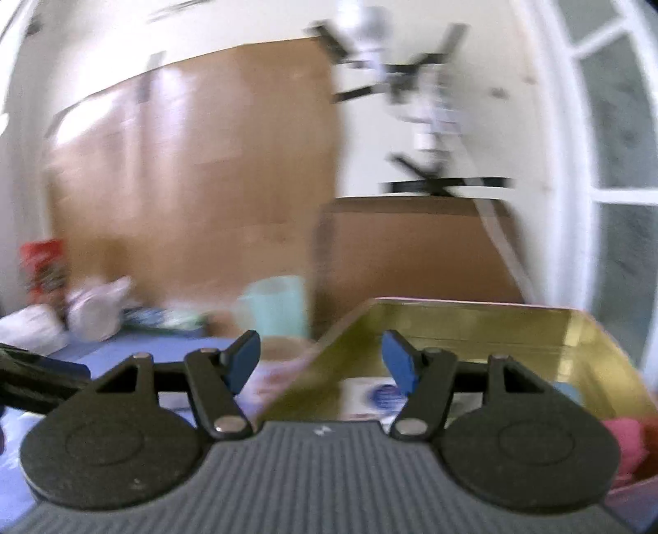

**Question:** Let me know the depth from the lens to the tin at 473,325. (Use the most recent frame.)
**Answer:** 37.2 cm

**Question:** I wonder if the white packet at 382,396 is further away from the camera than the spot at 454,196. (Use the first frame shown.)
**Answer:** no

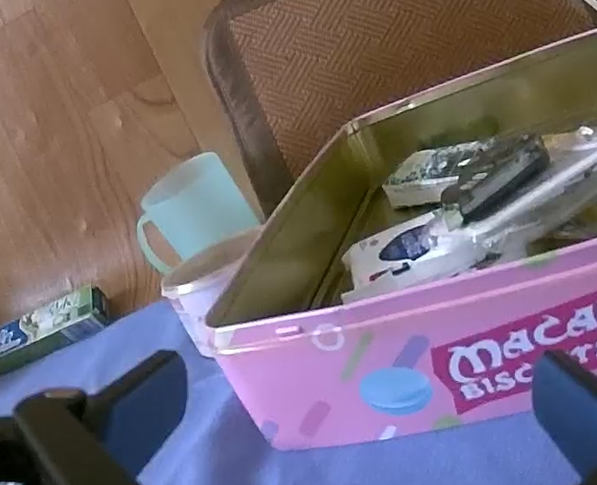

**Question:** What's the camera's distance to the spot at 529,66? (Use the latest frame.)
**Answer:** 46.8 cm

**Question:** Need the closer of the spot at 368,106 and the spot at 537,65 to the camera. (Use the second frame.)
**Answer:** the spot at 537,65

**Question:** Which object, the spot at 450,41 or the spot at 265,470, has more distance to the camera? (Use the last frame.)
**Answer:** the spot at 450,41

